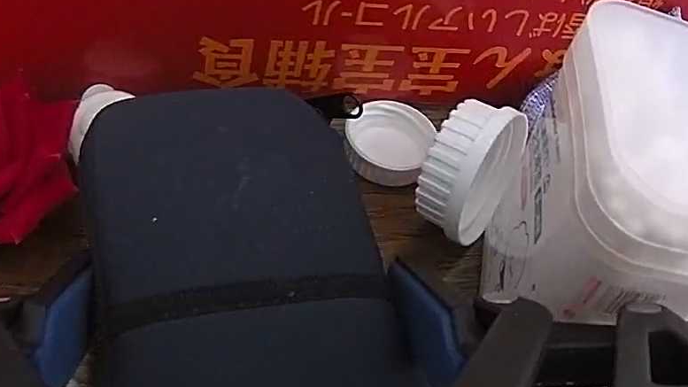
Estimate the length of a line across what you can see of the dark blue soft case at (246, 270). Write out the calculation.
Physical size ≈ 6.1 cm
Edges: (92, 280), (383, 262)
Apparent size = √((383 - 92)² + (280 - 262)²) = 292 px
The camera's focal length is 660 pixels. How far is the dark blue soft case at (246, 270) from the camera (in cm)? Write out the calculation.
Depth = focal length × physical size / apparent size = 660 × 6.1 / 292 = 13.8 cm
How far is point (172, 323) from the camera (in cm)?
12.3
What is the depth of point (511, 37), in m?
0.194
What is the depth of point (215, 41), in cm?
18.7
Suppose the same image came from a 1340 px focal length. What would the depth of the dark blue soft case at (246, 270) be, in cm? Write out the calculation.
Depth = focal length × physical size / apparent size = 1340 × 6.1 / 292 = 28.0 cm
